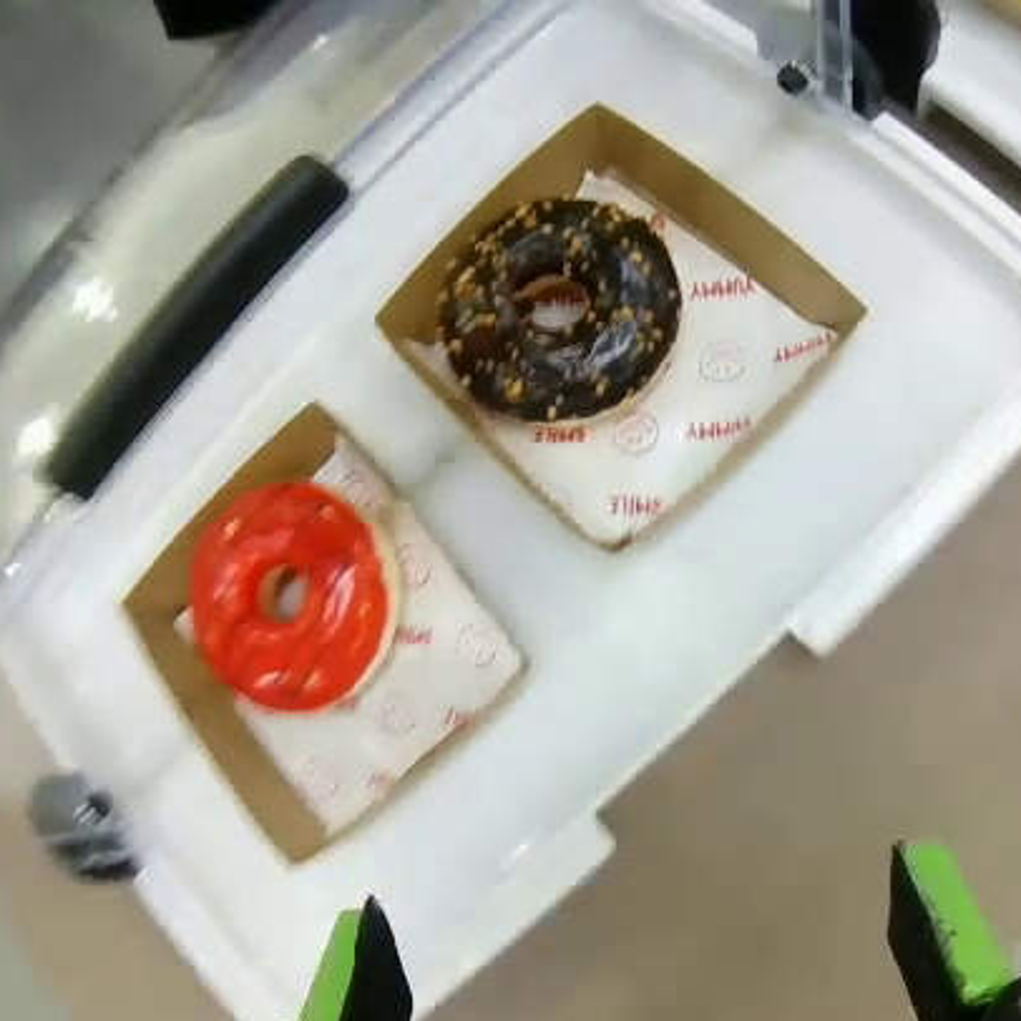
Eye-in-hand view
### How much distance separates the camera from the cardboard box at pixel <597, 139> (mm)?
334

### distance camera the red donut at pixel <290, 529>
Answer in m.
0.345

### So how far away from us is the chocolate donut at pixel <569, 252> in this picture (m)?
0.323

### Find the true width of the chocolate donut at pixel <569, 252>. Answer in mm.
90

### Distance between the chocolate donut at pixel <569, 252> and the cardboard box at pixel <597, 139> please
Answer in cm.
5.9

